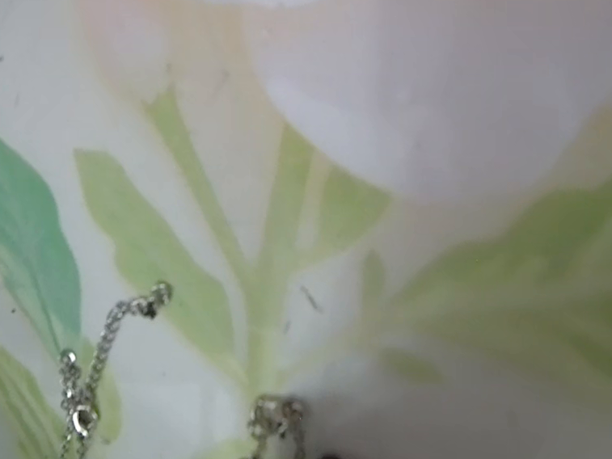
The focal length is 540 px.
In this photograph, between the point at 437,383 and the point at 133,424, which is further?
the point at 133,424

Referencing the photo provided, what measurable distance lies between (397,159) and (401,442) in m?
0.04

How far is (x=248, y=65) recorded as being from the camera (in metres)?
0.09

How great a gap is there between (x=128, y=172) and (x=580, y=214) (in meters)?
0.08

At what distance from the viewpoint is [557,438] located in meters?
0.08

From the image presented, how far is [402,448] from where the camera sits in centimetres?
9.6

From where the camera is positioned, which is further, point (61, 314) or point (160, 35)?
point (61, 314)

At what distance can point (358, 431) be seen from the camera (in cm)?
9.9

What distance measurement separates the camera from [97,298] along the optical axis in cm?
12.1

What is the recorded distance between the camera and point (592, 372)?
0.08 meters

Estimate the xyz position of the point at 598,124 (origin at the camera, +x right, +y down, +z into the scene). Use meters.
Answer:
(0.035, -0.012, 0.066)

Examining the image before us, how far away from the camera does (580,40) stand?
0.210 feet

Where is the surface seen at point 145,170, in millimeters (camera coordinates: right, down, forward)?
(-31, -11, 102)

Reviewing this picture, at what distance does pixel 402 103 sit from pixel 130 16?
51mm

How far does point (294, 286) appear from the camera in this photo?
0.10m

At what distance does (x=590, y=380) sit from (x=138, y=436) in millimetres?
96

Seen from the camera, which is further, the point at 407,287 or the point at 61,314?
the point at 61,314

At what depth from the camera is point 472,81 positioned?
2.79 inches

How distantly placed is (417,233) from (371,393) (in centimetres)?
2.9

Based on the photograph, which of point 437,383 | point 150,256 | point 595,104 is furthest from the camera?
point 150,256

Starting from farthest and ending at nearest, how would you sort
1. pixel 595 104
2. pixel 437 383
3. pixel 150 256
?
1. pixel 150 256
2. pixel 437 383
3. pixel 595 104

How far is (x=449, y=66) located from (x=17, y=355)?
12.9cm

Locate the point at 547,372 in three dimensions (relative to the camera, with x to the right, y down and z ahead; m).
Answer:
(0.034, 0.018, 0.080)
